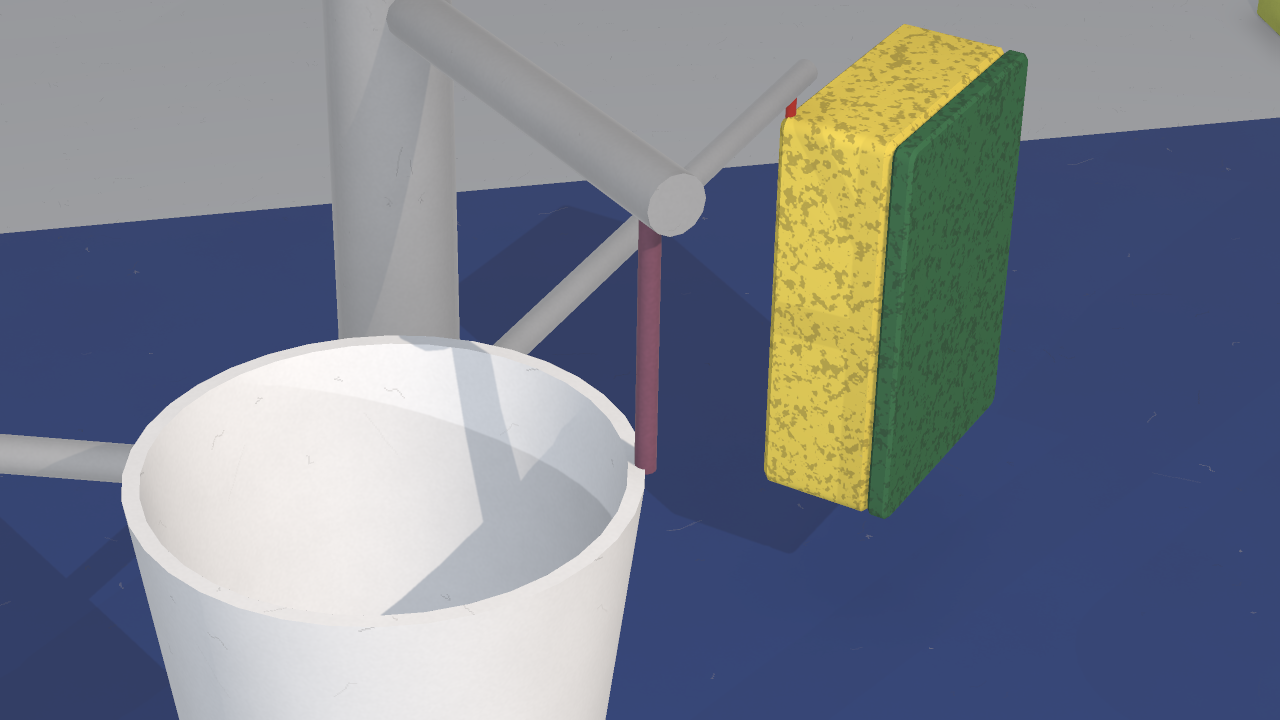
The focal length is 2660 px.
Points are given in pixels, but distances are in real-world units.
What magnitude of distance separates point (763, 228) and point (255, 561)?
0.479m

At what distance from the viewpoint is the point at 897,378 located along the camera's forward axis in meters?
0.705

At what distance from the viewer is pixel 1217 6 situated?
112.37 inches

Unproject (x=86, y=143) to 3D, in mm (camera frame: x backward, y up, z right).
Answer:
(-2537, 207, -529)

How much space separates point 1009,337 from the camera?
0.887 metres

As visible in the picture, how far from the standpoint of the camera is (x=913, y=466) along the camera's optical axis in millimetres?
736

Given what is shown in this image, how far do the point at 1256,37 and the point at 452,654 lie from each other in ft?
8.168

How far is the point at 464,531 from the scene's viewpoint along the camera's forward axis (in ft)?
1.649

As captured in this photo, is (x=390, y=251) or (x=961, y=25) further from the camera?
(x=961, y=25)

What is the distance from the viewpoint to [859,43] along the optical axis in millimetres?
2759

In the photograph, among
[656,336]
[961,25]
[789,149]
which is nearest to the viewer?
[656,336]

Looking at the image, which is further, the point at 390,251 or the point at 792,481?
the point at 792,481

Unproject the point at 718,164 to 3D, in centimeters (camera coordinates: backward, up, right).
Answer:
(-64.8, 4.8, 1.9)

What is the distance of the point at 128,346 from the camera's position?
0.874 m

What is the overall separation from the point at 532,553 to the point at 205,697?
0.078m

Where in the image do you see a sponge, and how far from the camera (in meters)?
[891, 265], 0.688 meters

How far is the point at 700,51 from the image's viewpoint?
2.736 meters

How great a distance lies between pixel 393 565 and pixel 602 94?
2.160 metres
